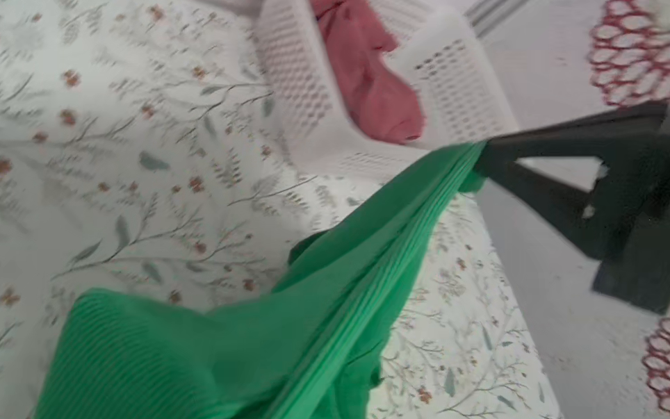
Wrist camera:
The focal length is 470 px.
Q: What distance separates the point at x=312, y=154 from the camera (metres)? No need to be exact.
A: 0.49 metres
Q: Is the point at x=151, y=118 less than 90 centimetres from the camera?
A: yep
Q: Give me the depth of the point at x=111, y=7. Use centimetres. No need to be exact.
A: 44 centimetres
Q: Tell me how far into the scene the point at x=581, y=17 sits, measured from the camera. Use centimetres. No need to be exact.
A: 78 centimetres
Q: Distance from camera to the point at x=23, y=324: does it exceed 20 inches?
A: nope
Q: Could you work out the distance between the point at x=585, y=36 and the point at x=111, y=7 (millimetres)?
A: 643 millimetres
